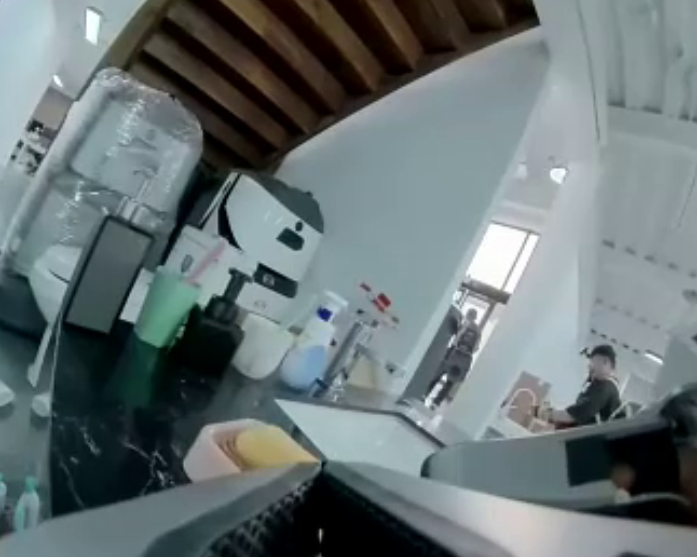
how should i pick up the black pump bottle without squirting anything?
grip its body, not the pump
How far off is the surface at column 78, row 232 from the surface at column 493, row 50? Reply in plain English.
Just about 223 centimetres.
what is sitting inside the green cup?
a pink toothbrush-like item
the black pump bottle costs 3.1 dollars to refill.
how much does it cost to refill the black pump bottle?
3.1 dollars
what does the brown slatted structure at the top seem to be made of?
it looks like it's made of wood.
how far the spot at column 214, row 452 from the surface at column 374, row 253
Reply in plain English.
Roughly 142 centimetres in a straight line.
